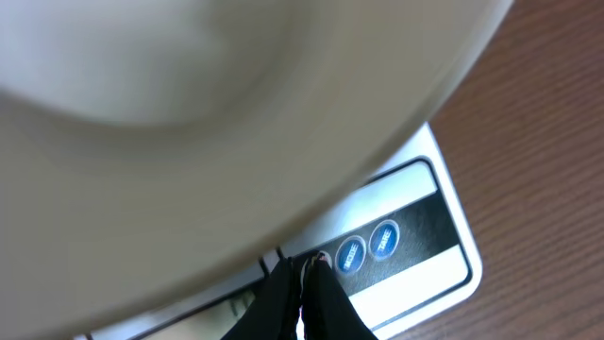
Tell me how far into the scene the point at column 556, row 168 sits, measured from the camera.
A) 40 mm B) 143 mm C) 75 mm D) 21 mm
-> B) 143 mm
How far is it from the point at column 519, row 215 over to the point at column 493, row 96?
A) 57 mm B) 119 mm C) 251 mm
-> A) 57 mm
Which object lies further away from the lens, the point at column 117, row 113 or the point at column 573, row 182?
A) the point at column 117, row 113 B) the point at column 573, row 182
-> B) the point at column 573, row 182
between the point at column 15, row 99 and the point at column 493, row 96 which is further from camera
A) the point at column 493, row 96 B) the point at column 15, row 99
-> A) the point at column 493, row 96
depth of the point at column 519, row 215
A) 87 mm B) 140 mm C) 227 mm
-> B) 140 mm
